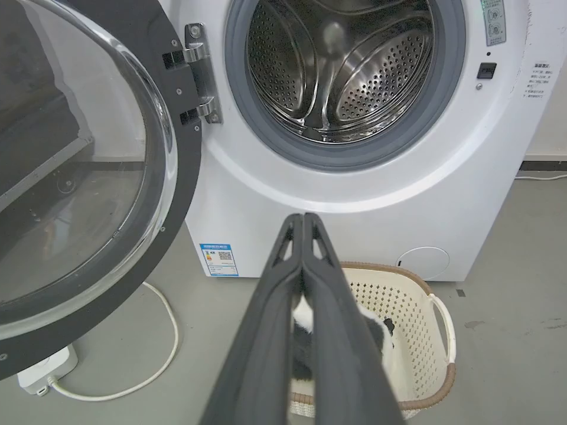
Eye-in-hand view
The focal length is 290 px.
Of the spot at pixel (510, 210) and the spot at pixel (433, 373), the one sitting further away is the spot at pixel (510, 210).
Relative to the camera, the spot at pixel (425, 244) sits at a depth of 22.0 in.
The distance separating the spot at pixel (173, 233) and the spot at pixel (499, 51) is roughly 21.0 in.
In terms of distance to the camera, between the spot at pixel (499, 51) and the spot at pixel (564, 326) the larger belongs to the spot at pixel (564, 326).
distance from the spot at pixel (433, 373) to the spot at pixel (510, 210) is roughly 26.8 in
